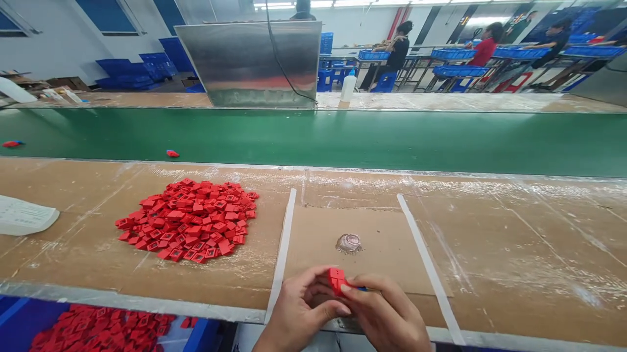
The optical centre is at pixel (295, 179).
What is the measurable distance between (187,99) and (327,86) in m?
3.06

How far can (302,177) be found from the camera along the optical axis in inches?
18.00

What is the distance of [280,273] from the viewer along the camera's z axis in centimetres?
27.6

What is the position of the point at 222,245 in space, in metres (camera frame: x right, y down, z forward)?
(-0.143, 0.172, 0.305)

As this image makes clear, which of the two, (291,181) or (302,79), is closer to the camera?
(291,181)

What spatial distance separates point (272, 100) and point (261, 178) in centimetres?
70.3

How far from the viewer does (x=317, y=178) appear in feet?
1.49

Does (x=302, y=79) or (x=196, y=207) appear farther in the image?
(x=302, y=79)

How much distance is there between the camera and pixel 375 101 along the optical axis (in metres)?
0.97

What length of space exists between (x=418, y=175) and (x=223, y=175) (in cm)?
58.8

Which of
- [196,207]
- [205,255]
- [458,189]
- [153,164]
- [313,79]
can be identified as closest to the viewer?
[205,255]

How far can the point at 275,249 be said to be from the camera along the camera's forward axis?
309mm

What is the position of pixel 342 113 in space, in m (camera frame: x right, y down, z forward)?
(0.240, -0.455, 0.811)

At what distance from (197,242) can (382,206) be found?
42.2 centimetres

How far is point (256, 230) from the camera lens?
34.1 centimetres

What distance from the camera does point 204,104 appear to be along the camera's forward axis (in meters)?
1.00

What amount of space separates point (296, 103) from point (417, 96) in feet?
2.73

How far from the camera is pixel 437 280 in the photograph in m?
0.27

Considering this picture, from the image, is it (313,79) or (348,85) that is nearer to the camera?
(313,79)

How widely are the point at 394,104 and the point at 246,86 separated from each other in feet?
2.75

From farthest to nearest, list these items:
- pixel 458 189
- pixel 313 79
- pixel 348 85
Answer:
pixel 348 85
pixel 313 79
pixel 458 189

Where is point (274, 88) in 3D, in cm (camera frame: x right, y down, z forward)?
(-10.9, -62.3, 81.1)

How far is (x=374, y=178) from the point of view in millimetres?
454
